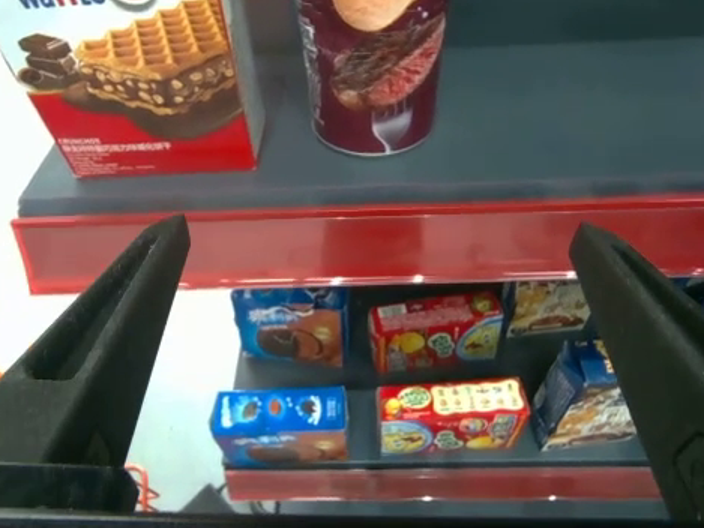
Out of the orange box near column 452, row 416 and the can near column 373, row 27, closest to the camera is the can.
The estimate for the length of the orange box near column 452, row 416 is 6 inches.
